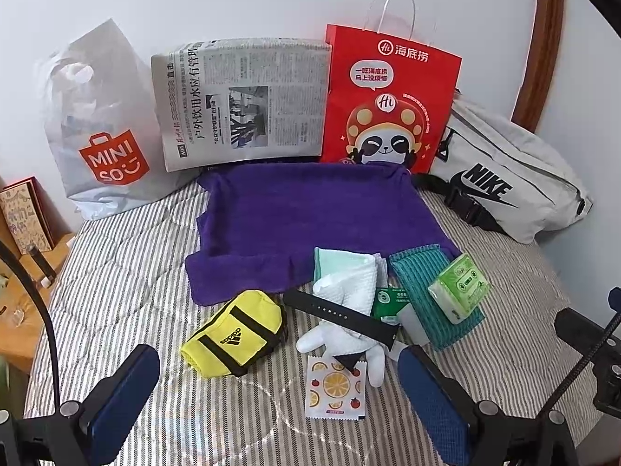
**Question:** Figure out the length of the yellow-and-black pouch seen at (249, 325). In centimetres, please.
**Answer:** ~10.5 cm

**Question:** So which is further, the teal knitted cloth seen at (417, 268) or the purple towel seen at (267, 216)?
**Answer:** The purple towel

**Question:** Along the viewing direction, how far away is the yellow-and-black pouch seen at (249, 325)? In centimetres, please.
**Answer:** ~29.3 cm

